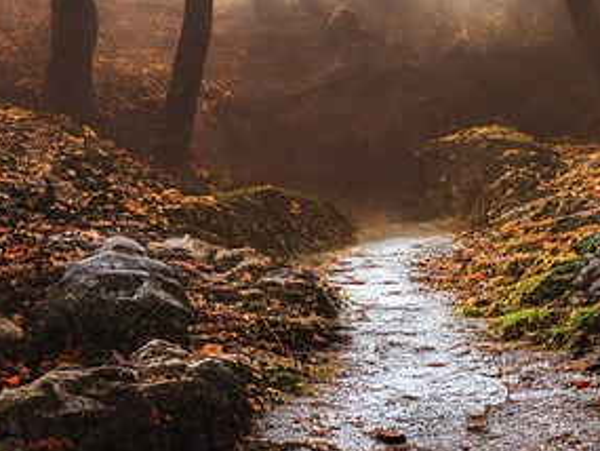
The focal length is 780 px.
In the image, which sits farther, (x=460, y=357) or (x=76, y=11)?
(x=76, y=11)

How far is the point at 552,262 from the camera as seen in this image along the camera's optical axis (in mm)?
7504

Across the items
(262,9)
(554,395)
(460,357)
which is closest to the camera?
(554,395)

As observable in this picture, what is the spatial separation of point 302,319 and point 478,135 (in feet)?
32.4

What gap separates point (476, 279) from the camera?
846 centimetres

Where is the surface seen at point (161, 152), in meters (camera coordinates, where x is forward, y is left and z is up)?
(13.48, 2.36, 1.27)

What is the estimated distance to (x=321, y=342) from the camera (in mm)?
6560

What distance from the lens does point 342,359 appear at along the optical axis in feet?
20.5

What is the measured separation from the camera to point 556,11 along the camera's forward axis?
1972 centimetres

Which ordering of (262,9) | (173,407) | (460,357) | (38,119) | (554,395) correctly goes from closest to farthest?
(173,407), (554,395), (460,357), (38,119), (262,9)

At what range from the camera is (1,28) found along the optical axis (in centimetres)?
1547

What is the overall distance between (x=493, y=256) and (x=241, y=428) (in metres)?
5.23

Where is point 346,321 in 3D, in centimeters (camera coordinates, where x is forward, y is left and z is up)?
(733, -44, -87)

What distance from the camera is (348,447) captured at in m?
4.57

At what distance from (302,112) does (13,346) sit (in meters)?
13.8

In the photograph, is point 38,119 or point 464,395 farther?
point 38,119

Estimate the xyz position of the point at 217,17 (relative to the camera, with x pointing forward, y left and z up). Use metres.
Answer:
(21.96, 2.33, 5.93)

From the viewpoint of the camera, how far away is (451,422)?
4.85 meters

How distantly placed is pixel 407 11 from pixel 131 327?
1758 centimetres

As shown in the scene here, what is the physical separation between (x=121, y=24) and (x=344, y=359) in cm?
1564

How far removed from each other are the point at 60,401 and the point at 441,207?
11.6m

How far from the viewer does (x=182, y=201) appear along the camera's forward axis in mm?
10360

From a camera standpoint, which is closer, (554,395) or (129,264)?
(554,395)
